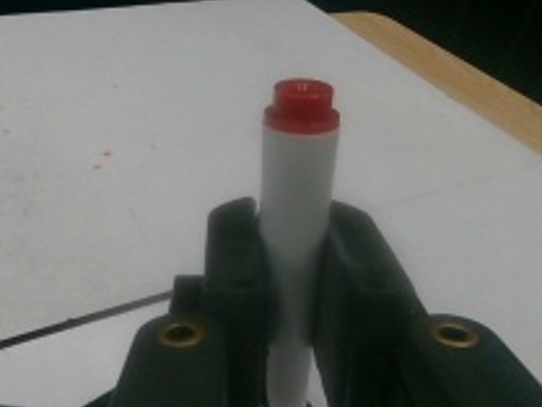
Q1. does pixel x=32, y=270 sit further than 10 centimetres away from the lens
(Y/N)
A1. Y

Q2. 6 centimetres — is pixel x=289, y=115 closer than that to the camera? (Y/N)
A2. N

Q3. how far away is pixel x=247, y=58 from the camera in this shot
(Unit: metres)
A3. The depth is 0.386 metres.

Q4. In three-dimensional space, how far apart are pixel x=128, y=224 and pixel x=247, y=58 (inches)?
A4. Estimated: 7.5 inches.

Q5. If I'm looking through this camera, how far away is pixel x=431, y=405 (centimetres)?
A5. Close to 6.4 centimetres.

